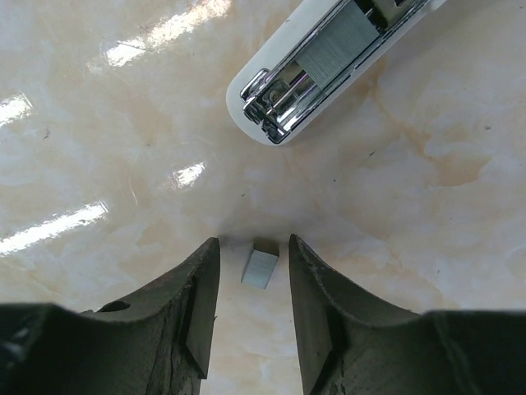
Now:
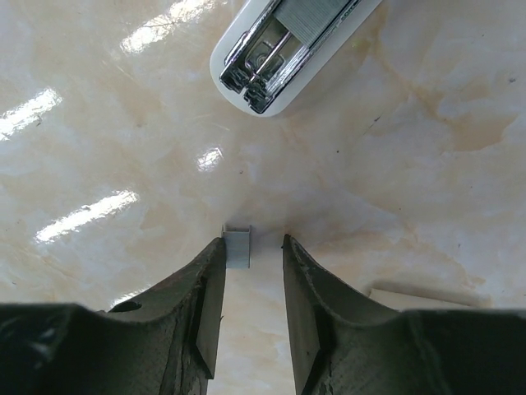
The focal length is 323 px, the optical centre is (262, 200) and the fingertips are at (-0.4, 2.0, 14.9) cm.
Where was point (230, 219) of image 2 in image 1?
[228, 239]
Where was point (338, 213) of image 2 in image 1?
[330, 238]
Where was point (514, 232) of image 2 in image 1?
[487, 262]
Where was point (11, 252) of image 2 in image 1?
out of view
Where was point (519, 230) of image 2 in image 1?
[491, 259]
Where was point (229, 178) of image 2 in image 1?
[231, 200]
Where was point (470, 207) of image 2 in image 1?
[449, 237]
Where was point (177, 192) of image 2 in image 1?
[178, 211]
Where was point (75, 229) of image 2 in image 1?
[68, 243]
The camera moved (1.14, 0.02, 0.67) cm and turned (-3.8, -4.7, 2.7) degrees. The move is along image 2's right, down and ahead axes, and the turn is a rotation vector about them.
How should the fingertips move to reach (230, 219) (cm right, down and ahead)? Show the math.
Match in image 1: (228, 239)
Lens distortion: small
Corrected for the turn = (228, 239) rotated by (3.8, 4.7, -2.7) degrees = (256, 218)
Shift in x = 256 − 230 = 26 px
Pixels from centre = 256 − 262 = -6 px
Depth = (focal length × move right − pixels from centre × move ahead) ÷ shift = (323 × 1.14 − (-6) × 0.67) ÷ 26 = (368.22 − (-4.02)) ÷ 26 = 372.24 ÷ 26 = 14.3 cm
Right of the camera = (x − centre x) × depth ÷ focal length = (230 − 262) × 14.3 ÷ 323 = -1.4 cm
Down from the camera = (y − centre y) × depth ÷ focal length = (219 − 200) × 14.3 ÷ 323 = 0.8 cm
From the fingertips = (right, down, depth) − fingertips = (-1.4, 0.8, 14.3) − (-0.4, 2.0, 14.9) = (-1.0, -1.2, -0.6) cm
Would the fingertips close on that exact spot? maybe
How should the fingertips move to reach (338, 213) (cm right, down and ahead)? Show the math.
Match in image 1: (330, 238)
Lens distortion: small
Corrected for the turn = (330, 238) rotated by (3.8, 4.7, -2.7) degrees = (359, 213)
Shift in x = 359 − 338 = 21 px
Pixels from centre = 359 − 262 = 97 px
Depth = (focal length × move right − pixels from centre × move ahead) ÷ shift = (323 × 1.14 − 97 × 0.67) ÷ 21 = (368.22 − 64.99) ÷ 21 = 303.23 ÷ 21 = 14.4 cm
Right of the camera = (x − centre x) × depth ÷ focal length = (338 − 262) × 14.4 ÷ 323 = 3.4 cm
Down from the camera = (y − centre y) × depth ÷ focal length = (213 − 200) × 14.4 ÷ 323 = 0.6 cm
From the fingertips = (right, down, depth) − fingertips = (3.4, 0.6, 14.4) − (-0.4, 2.0, 14.9) = (3.8, -1.4, -0.5) cm
Would the fingertips close on that exact spot? maybe
